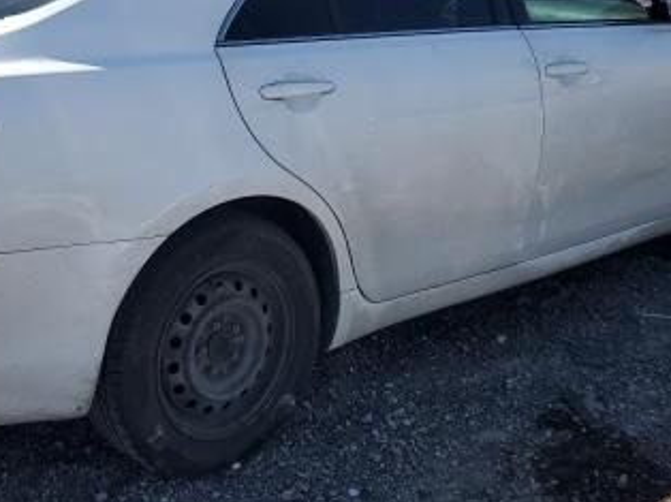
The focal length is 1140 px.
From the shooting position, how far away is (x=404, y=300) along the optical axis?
12.0 feet

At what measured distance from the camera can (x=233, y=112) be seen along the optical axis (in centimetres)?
300

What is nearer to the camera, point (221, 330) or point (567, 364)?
point (221, 330)

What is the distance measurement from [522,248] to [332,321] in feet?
2.79

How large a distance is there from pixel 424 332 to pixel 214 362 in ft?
4.31

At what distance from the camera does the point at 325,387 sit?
3871 millimetres

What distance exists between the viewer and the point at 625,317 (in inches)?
179

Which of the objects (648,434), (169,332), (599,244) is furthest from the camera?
(599,244)

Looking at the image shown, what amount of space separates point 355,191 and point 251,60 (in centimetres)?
51

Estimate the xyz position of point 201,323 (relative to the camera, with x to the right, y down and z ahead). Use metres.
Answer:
(-0.37, 0.20, 3.12)

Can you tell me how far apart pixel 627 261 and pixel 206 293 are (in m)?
2.59

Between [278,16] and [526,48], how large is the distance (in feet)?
3.31

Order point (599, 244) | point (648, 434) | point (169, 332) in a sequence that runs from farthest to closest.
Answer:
point (599, 244)
point (648, 434)
point (169, 332)

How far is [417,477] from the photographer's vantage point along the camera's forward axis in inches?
133

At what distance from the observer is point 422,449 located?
353 centimetres

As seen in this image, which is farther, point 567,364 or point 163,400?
point 567,364

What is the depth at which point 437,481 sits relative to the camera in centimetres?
337

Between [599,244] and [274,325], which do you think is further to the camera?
[599,244]

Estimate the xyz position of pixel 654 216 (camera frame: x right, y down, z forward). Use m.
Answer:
(1.24, -0.14, 4.61)

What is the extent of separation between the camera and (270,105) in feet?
10.1

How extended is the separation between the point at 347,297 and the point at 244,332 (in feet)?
1.24

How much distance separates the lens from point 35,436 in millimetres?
3414

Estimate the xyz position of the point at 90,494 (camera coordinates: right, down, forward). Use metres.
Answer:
(-0.68, 0.68, 3.15)
